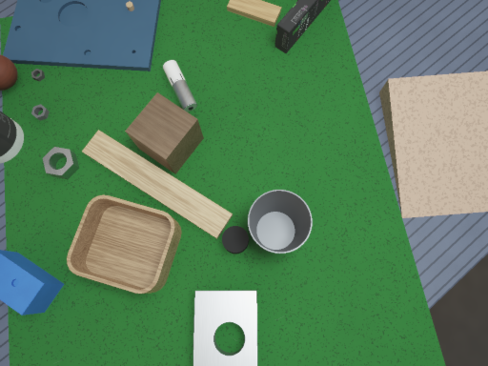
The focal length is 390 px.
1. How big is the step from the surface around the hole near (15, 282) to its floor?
Approximately 0.4 cm
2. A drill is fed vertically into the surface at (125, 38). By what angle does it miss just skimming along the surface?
Approximately 90 deg
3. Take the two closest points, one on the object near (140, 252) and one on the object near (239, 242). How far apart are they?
Approximately 4.8 cm
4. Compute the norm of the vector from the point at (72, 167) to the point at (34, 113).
Approximately 8.9 cm
